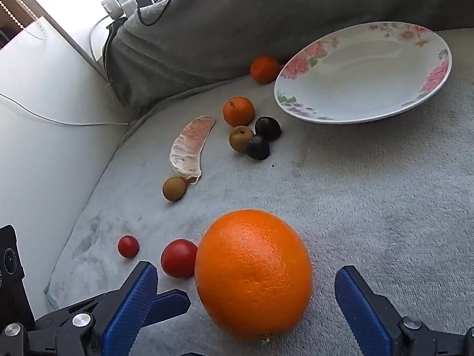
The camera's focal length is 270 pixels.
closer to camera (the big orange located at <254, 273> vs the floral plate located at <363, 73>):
The big orange.
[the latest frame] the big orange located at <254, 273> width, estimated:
6.0 cm.
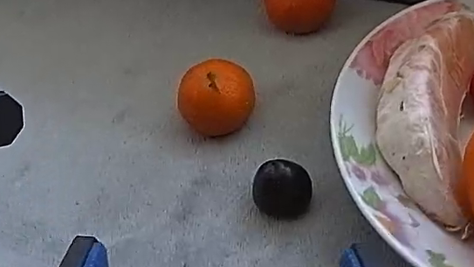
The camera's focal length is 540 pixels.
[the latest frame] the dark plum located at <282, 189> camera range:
21.3 cm.
